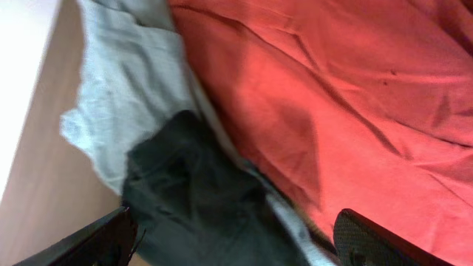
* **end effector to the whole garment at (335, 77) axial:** 0.080 m
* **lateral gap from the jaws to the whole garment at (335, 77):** right: 0.063 m
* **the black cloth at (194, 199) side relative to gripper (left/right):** left
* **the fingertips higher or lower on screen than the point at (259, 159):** lower
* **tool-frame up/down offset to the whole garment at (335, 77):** up: 0.040 m
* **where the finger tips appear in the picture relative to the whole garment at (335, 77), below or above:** below
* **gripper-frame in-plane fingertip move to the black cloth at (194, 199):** left: 0.029 m, then down: 0.045 m
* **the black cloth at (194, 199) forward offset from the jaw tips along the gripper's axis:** 0.066 m
